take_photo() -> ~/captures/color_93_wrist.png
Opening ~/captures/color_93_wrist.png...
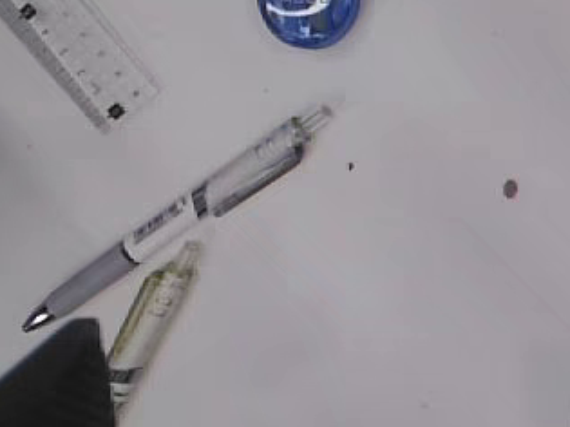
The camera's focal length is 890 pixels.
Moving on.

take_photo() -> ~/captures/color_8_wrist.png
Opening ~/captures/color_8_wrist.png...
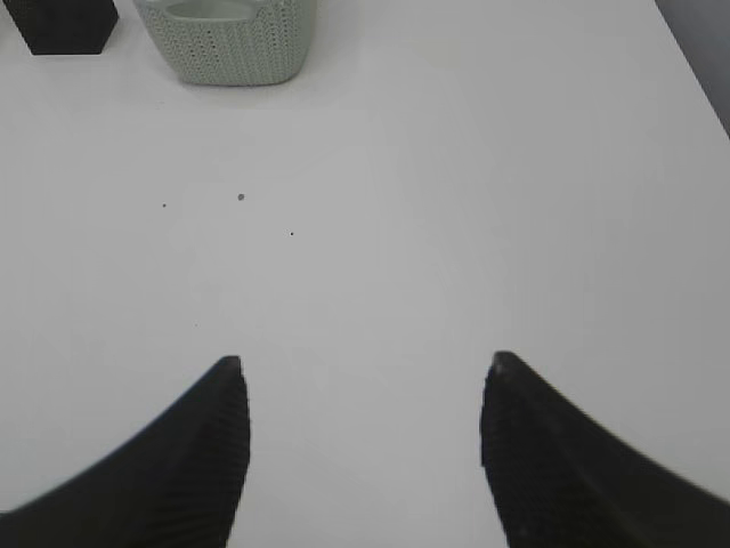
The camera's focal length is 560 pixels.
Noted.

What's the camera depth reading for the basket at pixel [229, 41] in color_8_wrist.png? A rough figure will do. The basket at pixel [229, 41] in color_8_wrist.png lies at roughly 49 cm from the camera.
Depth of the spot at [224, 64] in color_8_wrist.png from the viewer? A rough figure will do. From where the picture was taken, the spot at [224, 64] in color_8_wrist.png is about 51 cm away.
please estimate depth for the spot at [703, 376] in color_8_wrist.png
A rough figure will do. From where the picture was taken, the spot at [703, 376] in color_8_wrist.png is about 35 cm away.
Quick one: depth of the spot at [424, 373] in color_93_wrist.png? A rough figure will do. Relative to the camera, the spot at [424, 373] in color_93_wrist.png sits at a depth of 34 cm.
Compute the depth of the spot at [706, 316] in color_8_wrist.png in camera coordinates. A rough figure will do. The spot at [706, 316] in color_8_wrist.png is at a depth of 38 cm.
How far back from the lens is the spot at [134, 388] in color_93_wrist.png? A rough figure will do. Measured from the camera, the spot at [134, 388] in color_93_wrist.png is 37 cm away.
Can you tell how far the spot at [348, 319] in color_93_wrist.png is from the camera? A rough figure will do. The z-distance from the camera to the spot at [348, 319] in color_93_wrist.png is 34 cm.
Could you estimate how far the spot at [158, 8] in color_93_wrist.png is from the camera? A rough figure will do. The spot at [158, 8] in color_93_wrist.png has a depth from the camera of 34 cm.
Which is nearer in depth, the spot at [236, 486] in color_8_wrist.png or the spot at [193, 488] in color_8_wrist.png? Between the spot at [236, 486] in color_8_wrist.png and the spot at [193, 488] in color_8_wrist.png, the one that comes first in depth is the spot at [193, 488] in color_8_wrist.png.
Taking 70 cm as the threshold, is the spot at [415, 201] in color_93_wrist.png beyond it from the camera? no
